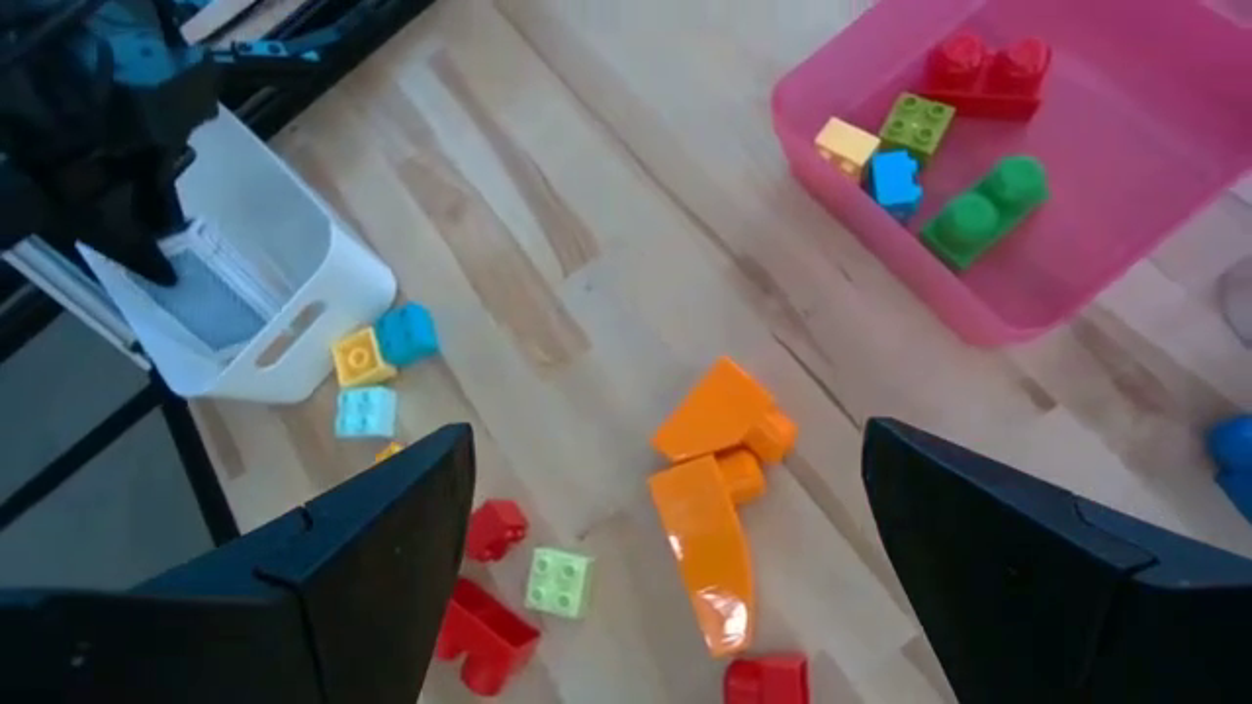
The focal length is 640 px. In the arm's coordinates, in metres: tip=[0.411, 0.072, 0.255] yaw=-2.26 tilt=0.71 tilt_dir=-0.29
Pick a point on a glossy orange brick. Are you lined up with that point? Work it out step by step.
Glossy orange brick: pixel (728, 417)
Going straight down, the gripper lands at: (796, 514)
Offset right in the picture ~ -0.029 m
Offset up in the picture ~ 0.048 m
Picture right, in the arm's axes = (cos(yaw), sin(yaw)) = (cos(-2.26), sin(-2.26)) = (-0.636, -0.772)
Picture up, in the arm's axes = (-sin(yaw), cos(yaw)) = (0.772, -0.636)
Move = offset right * picture right + offset up * picture up = -0.029 * (-0.636, -0.772) + 0.048 * (0.772, -0.636) = (0.056, -0.008) m
New position = tip + move = (0.411, 0.072) + (0.056, -0.008) = (0.467, 0.064) m
Length of the move = sqrt(0.056**2 + (-0.008)**2) = 0.057 m
Lined up (within 0.02 m)? 0.057 >= 0.02, so no
